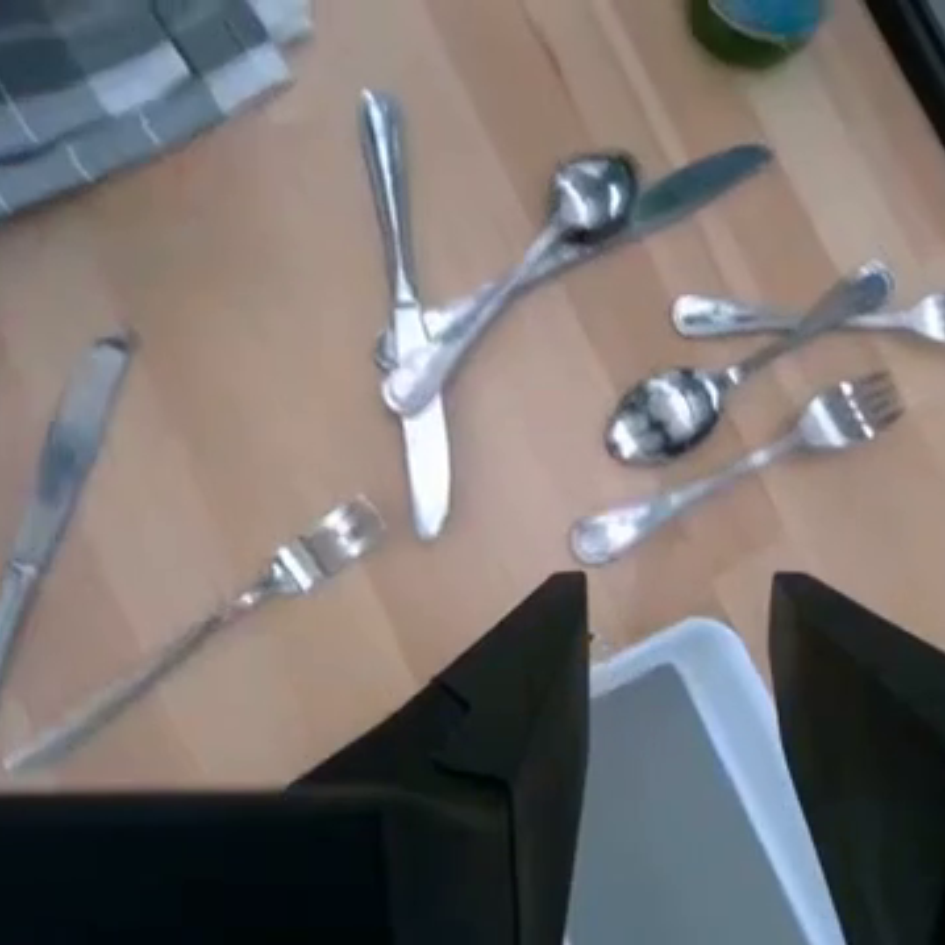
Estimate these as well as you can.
Q1. Is 'go left' good advice for getting the gripper to the fork at (196, 633), judging by the camera view? Answer in JSON.
A1. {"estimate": "yes"}

Q2. To move the fork at (196, 633) farther from the frame's centre, would a right or left pan of the camera help? Answer in JSON.
A2. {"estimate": "right"}

Q3. To blur out the spoon at (672, 414) for privacy, which half of the image can stay sharp, right or left? Answer in JSON.
A3. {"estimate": "left"}

Q4. Between the claim that the spoon at (672, 414) is further left than the knife at (38, 540) and the claim that the knife at (38, 540) is further left than the spoon at (672, 414), which is correct, the second claim or the first claim? Answer in JSON.
A4. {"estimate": "the second claim"}

Q5. Looking through the wrist camera, on which side of the gripper would you not find the knife at (38, 540): right or left? Answer in JSON.
A5. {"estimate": "right"}

